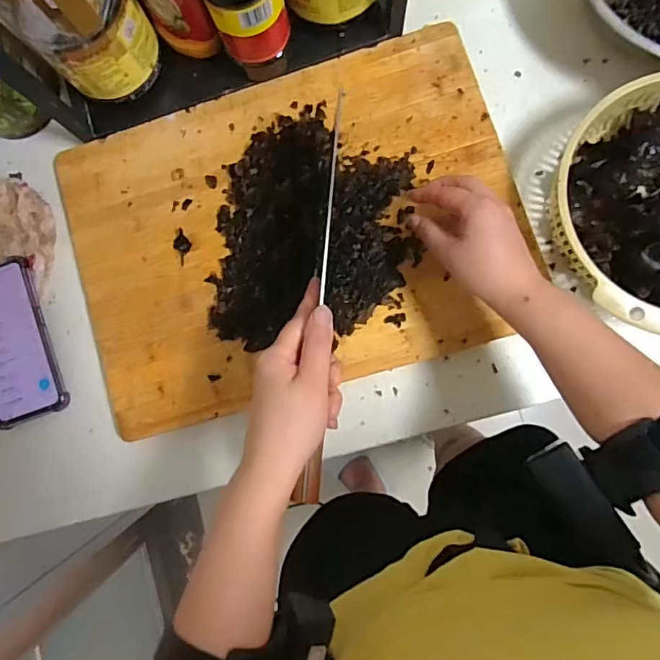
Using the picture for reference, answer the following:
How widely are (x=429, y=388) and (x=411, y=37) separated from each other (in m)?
0.341

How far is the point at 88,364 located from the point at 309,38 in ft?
1.333

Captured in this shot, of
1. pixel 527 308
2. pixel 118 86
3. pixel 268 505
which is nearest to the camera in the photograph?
pixel 268 505

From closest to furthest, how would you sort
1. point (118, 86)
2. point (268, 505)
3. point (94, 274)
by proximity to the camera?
1. point (268, 505)
2. point (118, 86)
3. point (94, 274)

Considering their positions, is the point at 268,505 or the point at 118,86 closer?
the point at 268,505

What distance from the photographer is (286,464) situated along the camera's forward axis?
341 millimetres

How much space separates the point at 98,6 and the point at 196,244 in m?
0.221

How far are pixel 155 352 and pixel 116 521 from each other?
495 mm

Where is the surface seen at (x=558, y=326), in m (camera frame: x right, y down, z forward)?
(0.151, -0.004, 0.357)

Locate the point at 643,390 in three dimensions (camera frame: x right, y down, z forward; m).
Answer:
(0.186, 0.034, 0.328)

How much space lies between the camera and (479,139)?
483mm

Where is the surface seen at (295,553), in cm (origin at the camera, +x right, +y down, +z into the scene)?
(-4.6, 27.2, 66.0)

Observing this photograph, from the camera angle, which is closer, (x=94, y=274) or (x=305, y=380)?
(x=305, y=380)

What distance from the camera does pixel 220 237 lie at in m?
0.496

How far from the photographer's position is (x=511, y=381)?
0.496 meters

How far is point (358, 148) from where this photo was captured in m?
0.489

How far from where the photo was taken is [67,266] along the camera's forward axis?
0.531m

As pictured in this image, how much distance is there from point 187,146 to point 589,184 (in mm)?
389

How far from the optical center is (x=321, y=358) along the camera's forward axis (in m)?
0.355

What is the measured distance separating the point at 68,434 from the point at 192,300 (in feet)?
0.641

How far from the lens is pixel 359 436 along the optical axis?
1.666ft

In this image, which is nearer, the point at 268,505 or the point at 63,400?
the point at 268,505

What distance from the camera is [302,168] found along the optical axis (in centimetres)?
47.9
